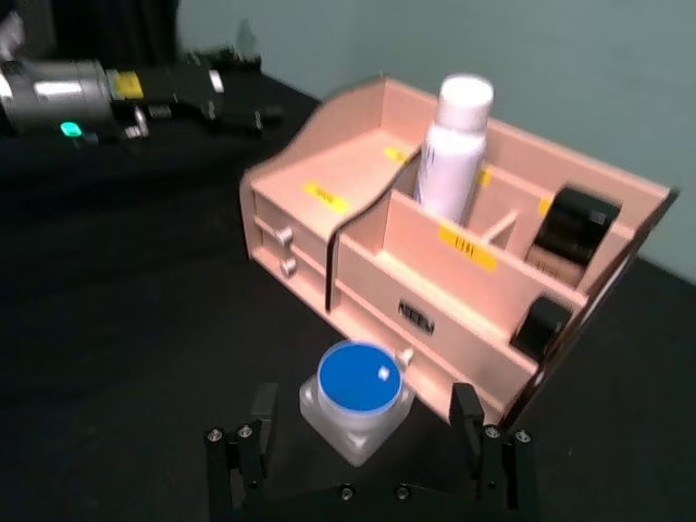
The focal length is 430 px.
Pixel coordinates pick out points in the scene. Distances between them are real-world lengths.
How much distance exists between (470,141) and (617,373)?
227 millimetres

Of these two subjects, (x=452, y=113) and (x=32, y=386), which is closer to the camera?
(x=452, y=113)

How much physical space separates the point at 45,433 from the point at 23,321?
11.3 centimetres

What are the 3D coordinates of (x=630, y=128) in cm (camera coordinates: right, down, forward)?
(28.6, -13.3, 42.6)

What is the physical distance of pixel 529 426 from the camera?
0.31m

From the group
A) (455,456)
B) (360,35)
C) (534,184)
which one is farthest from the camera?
(360,35)

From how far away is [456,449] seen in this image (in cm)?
29.6

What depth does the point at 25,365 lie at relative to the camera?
1.061 feet

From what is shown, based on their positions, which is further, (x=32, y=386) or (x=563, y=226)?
(x=32, y=386)

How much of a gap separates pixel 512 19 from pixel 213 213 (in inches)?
15.23

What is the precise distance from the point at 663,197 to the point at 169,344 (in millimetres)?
386

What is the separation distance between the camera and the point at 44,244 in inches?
16.56

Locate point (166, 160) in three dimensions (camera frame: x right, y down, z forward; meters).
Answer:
(-0.229, -0.130, 0.549)

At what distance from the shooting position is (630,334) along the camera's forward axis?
0.38m

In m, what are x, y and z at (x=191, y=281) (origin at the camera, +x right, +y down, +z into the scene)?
(-0.142, 0.018, 0.396)

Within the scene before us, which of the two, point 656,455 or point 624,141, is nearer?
point 656,455

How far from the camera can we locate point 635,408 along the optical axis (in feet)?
1.06

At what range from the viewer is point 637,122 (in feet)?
1.38

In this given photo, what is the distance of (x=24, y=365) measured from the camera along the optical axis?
1.061 ft

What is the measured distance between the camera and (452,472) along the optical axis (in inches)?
11.21

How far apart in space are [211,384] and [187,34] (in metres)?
0.90

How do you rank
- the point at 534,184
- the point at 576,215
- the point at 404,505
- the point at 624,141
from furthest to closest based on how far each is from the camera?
the point at 624,141 → the point at 534,184 → the point at 576,215 → the point at 404,505

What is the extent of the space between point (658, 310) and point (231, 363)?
1.282 ft
